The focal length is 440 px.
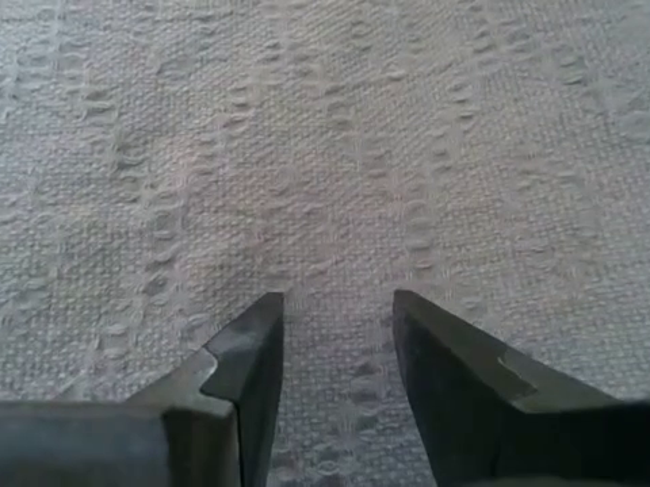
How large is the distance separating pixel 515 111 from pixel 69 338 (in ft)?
0.478

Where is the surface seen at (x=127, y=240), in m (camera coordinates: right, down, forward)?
(-0.053, -0.001, 0.115)

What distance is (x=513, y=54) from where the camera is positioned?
153 millimetres

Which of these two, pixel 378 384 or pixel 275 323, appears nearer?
pixel 275 323

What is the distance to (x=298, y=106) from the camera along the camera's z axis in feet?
0.445

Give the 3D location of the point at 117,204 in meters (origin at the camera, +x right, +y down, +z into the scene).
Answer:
(-0.057, -0.011, 0.118)

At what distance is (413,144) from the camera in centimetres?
13.5

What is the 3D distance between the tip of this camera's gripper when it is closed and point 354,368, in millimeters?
13

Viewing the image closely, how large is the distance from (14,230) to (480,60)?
15.2cm

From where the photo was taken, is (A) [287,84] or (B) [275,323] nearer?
(B) [275,323]

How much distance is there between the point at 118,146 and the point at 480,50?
0.399 feet

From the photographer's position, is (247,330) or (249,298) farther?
(249,298)

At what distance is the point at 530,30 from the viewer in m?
0.157

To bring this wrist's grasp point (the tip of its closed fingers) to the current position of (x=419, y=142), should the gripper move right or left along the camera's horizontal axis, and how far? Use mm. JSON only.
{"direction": "right", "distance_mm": 24}

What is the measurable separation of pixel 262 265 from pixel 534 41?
0.123m

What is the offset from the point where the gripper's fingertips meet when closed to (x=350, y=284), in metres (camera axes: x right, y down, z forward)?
(0.003, -0.008, 0.008)

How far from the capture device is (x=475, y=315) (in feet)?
0.387

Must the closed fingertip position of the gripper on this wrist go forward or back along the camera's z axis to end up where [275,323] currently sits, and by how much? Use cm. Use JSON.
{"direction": "back", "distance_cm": 2.2}

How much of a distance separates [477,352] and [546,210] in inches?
2.88

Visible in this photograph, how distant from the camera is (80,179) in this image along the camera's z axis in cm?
11.9

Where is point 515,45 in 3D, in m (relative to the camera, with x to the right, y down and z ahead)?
(0.065, -0.068, 0.154)

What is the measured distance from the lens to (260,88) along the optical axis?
0.137 meters

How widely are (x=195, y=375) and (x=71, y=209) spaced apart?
0.077 m

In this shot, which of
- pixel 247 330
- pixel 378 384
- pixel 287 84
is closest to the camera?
pixel 247 330

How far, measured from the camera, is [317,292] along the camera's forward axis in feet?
0.381

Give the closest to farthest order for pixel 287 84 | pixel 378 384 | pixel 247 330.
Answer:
pixel 247 330 → pixel 378 384 → pixel 287 84

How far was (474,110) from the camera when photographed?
14.3 centimetres
